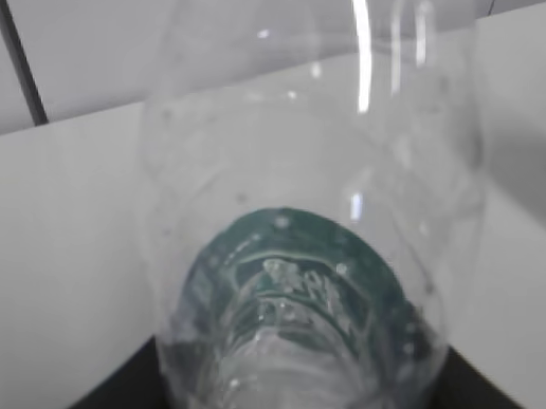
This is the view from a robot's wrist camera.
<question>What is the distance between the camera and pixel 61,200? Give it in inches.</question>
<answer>Pixel 61,200 sits about 11.7 in away.</answer>
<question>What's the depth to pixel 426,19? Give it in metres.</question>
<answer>It's 0.433 m away.</answer>
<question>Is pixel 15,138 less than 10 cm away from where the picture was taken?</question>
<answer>no</answer>
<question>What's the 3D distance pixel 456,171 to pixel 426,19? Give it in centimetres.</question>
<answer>roughly 17.6 cm</answer>
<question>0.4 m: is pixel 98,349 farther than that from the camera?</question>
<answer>no</answer>
